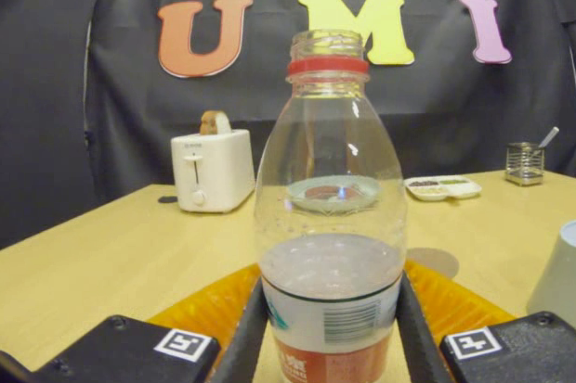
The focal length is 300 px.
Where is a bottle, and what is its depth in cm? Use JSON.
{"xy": [332, 206], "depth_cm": 9.9}
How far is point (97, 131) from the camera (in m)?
0.748
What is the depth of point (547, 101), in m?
0.873
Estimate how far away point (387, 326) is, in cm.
10.7
